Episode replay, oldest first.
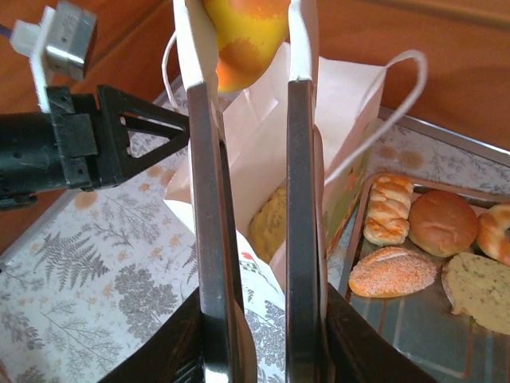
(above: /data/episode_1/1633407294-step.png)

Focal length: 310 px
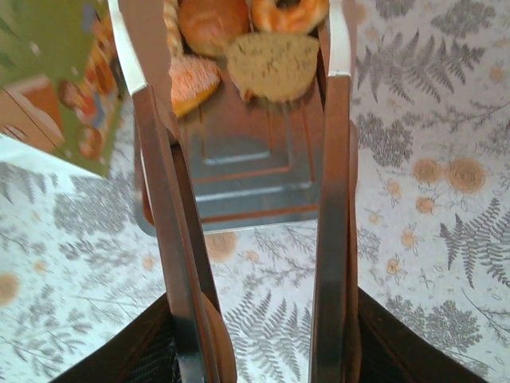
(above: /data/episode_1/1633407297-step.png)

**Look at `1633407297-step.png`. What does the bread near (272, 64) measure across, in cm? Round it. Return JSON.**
{"estimate_cm": 11}

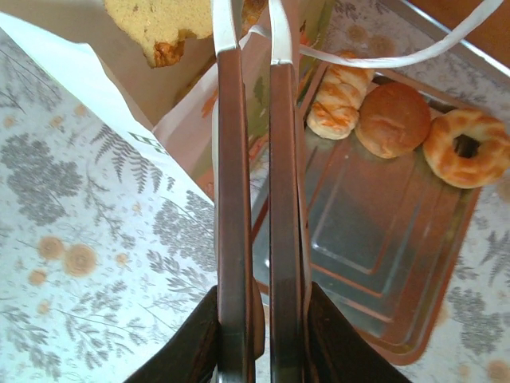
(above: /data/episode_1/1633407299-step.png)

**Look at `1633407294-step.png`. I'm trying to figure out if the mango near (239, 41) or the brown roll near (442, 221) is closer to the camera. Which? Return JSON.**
{"estimate": "mango"}

